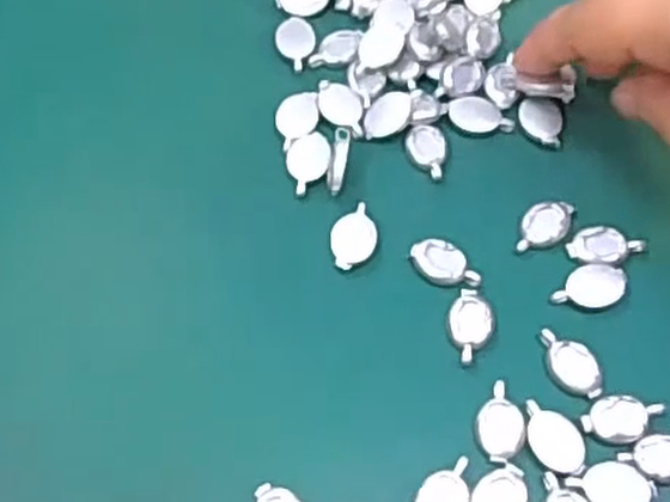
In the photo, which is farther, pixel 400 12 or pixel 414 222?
pixel 400 12

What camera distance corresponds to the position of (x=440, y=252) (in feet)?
0.899

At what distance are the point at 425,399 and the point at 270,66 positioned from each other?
0.132m

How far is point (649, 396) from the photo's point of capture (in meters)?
0.256

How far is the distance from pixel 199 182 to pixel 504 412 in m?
0.122

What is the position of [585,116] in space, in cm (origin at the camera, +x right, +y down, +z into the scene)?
(8.6, -4.6, 30.1)

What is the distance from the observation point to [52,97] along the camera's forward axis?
1.004ft

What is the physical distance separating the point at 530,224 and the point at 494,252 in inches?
0.61

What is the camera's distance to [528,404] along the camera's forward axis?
254mm

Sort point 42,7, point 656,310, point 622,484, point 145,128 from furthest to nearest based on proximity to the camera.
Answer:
1. point 42,7
2. point 145,128
3. point 656,310
4. point 622,484

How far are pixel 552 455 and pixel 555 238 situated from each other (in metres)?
0.070

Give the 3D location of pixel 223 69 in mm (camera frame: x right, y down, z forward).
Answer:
(-40, -65, 310)

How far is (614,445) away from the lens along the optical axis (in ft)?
0.816

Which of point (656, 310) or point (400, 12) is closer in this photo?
point (656, 310)

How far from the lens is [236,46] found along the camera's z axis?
0.316 m

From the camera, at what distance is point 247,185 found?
0.288 meters

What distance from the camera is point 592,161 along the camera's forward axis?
0.965 ft

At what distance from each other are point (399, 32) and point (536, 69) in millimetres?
50

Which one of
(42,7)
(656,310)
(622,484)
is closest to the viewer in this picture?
(622,484)

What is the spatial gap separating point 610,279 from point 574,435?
5.2 cm

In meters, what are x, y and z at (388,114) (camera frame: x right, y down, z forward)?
(0.018, -0.047, 0.299)

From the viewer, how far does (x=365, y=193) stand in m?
0.286
